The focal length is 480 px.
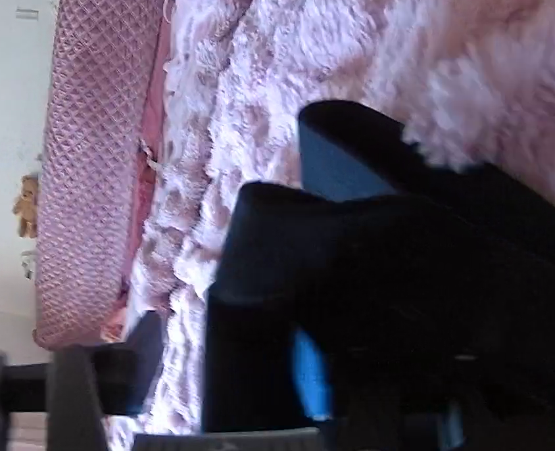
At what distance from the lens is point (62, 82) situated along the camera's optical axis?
69.24 inches

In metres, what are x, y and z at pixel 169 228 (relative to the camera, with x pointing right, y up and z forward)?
(-0.173, -0.005, 0.780)

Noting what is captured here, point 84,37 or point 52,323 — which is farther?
point 52,323

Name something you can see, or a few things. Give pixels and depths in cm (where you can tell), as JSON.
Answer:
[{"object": "quilted headboard", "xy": [94, 131], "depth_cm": 185.0}, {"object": "pants", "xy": [396, 262]}]

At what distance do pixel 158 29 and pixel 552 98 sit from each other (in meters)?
1.77

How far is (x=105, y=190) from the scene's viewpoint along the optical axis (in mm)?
1969

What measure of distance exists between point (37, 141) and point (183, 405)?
1.90 meters

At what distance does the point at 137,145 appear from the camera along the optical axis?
1874 mm

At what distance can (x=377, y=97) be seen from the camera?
0.648 feet

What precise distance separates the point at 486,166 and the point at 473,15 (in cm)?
5.4

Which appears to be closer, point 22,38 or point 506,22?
point 506,22

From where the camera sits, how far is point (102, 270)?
215.5cm

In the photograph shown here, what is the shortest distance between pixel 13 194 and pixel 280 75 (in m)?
2.26

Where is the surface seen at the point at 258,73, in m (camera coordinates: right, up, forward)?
(-0.016, 0.133, 0.419)

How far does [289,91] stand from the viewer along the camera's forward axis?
313mm

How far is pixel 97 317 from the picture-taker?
2282 mm

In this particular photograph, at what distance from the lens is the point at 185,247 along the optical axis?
0.72m

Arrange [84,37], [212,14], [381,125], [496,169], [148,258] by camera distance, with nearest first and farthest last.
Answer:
[496,169] → [381,125] → [212,14] → [148,258] → [84,37]
